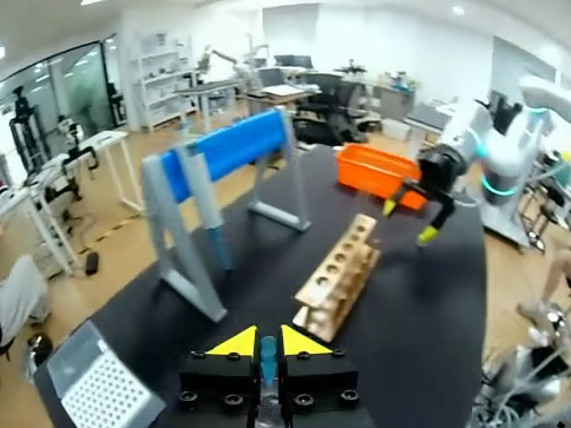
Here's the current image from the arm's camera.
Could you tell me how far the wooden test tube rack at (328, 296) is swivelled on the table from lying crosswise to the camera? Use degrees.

56

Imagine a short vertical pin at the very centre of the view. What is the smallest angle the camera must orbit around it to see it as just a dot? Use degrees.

53

